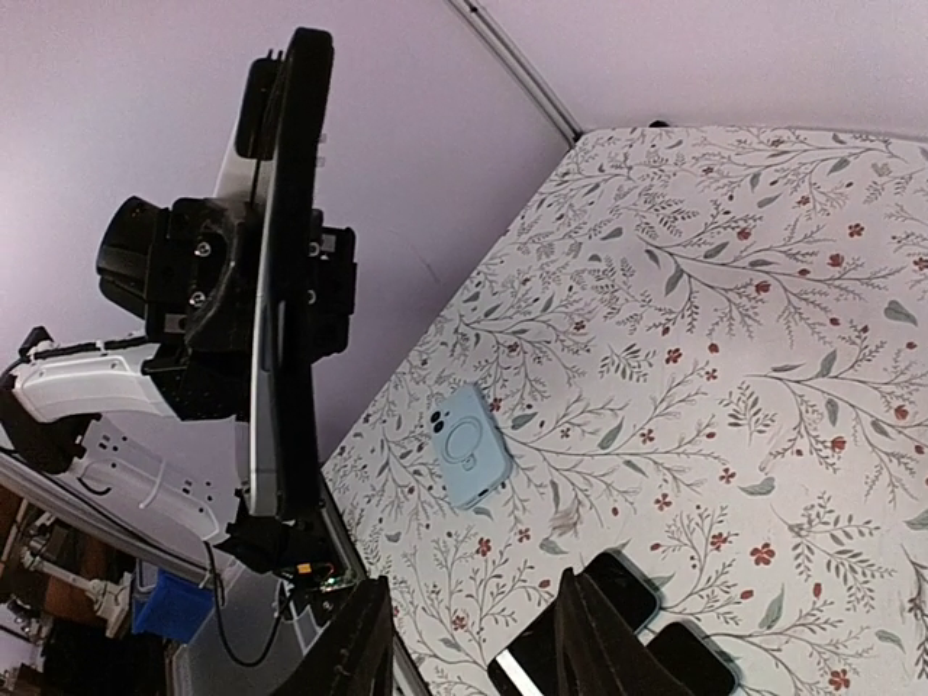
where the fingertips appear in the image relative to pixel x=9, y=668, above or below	above
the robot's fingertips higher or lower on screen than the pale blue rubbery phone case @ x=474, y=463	lower
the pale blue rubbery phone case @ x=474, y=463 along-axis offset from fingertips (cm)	34
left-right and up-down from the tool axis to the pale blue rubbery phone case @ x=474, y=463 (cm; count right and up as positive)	(1, -24)
